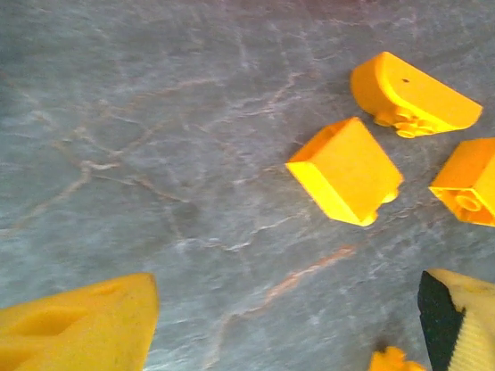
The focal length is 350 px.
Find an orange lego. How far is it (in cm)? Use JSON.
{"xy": [407, 100], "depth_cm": 16.7}
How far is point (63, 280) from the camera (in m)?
0.147
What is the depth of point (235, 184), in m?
0.171
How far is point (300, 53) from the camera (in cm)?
18.5
